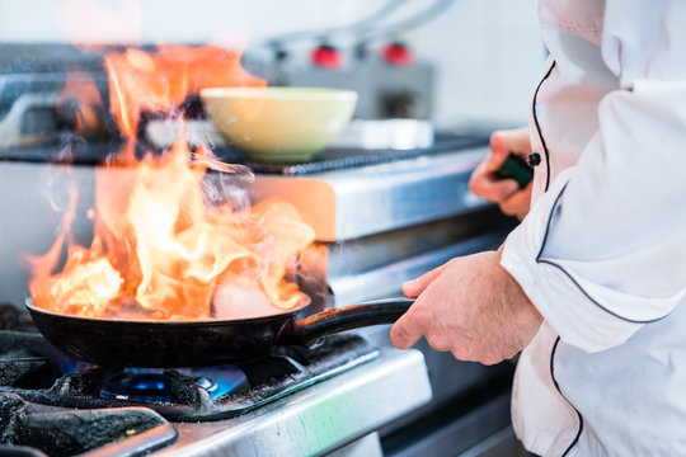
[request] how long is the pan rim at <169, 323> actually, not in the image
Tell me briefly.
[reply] It's about 0.9 feet long.
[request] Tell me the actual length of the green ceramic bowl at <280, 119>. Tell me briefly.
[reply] I make the green ceramic bowl at <280, 119> about 0.6 feet.
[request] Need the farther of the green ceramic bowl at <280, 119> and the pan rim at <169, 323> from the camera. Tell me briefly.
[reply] The green ceramic bowl is farther.
